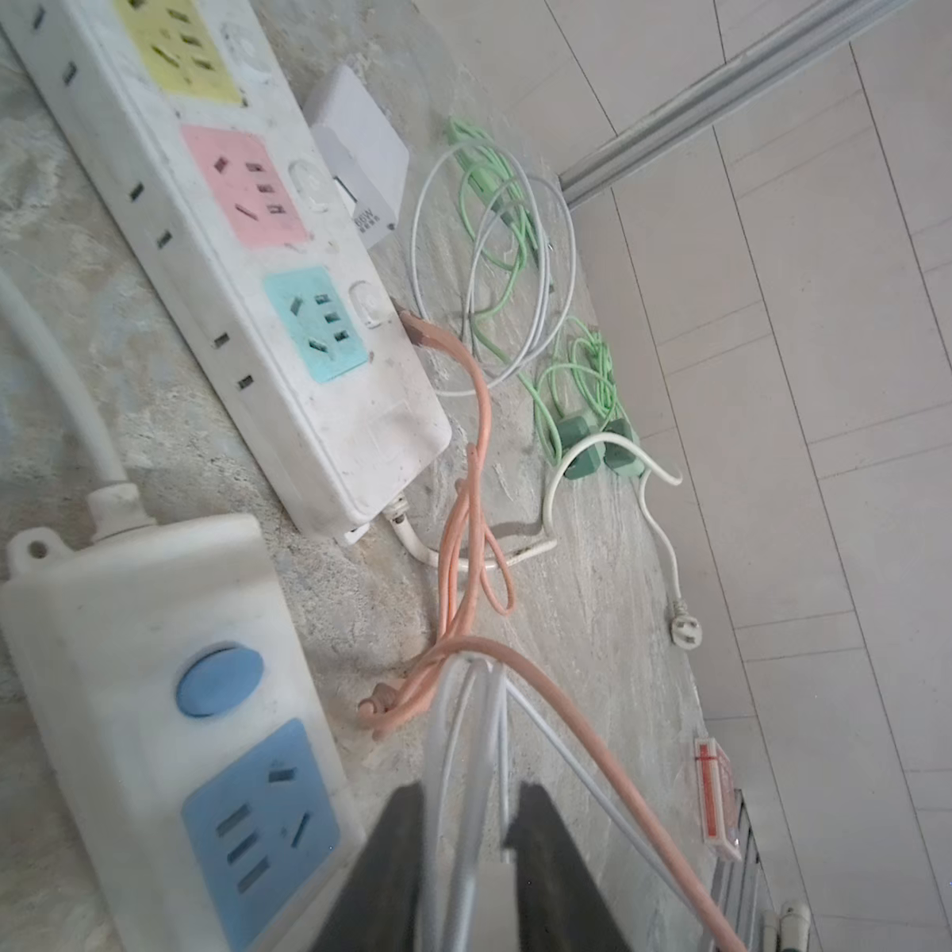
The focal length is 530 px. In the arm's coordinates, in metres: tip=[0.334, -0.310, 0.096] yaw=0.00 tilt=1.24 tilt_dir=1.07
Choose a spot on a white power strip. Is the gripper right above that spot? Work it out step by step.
White power strip: pixel (157, 77)
Where the gripper would land: (259, 819)
Error right in the picture: about -0.075 m
Error up in the picture: about 0.170 m
Picture right, in the arm's axes = (cos(yaw), sin(yaw)) = (cos(0.00), sin(0.00)) = (1.000, 0.000)
Picture up, in the arm's axes = (-sin(yaw), cos(yaw)) = (0.000, 1.000)
Move = error right * picture right + error up * picture up = -0.075 * (1.000, 0.000) + 0.170 * (0.000, 1.000) = (-0.075, 0.170) m
Goal = tip + move = (0.334, -0.310) + (-0.075, 0.170) = (0.259, -0.140) m
Length of the move = sqrt((-0.075)^2 + 0.170^2) = 0.186 m
Lined up (within 0.02 m)? 0.186 >= 0.02, so no
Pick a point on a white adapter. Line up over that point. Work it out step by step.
White adapter: pixel (363, 150)
Where the gripper would land: (259, 819)
Error right in the picture: about -0.004 m
Error up in the picture: about 0.244 m
Picture right, in the arm's axes = (cos(yaw), sin(yaw)) = (cos(0.00), sin(0.00)) = (1.000, 0.000)
Picture up, in the arm's axes = (-sin(yaw), cos(yaw)) = (0.000, 1.000)
Move = error right * picture right + error up * picture up = -0.004 * (1.000, 0.000) + 0.244 * (0.000, 1.000) = (-0.004, 0.244) m
Goal = tip + move = (0.334, -0.310) + (-0.004, 0.244) = (0.330, -0.066) m
Length of the move = sqrt((-0.004)^2 + 0.244^2) = 0.244 m
Already lined up (within 0.02 m)? 0.244 >= 0.02, so no
